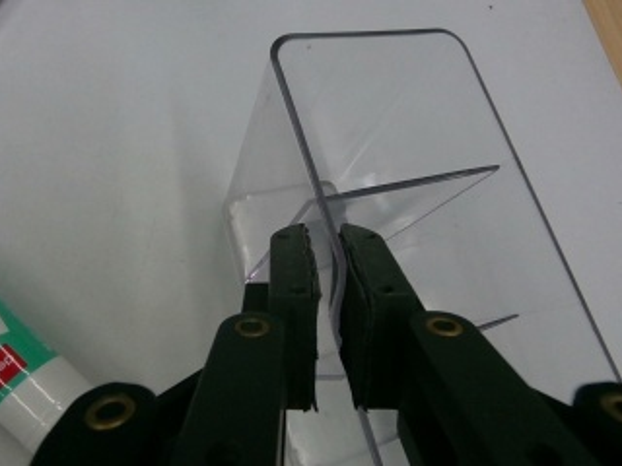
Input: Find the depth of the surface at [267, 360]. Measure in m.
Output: about 0.063 m
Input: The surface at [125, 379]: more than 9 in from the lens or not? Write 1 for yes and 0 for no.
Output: 0
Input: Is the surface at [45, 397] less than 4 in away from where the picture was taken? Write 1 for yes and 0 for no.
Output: 0
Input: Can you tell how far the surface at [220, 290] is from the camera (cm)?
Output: about 18.2 cm
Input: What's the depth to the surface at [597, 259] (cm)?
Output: about 25.8 cm
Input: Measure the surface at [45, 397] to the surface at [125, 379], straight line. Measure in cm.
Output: about 3.3 cm
